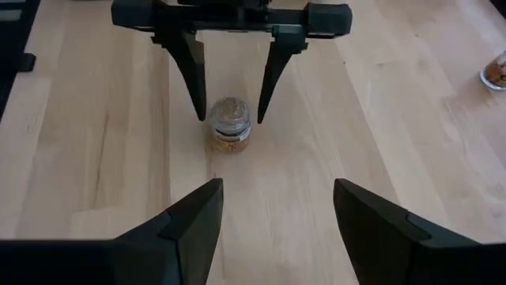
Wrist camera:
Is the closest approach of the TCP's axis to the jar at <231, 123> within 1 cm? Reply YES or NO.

NO

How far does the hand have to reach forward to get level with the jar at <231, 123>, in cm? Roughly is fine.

13

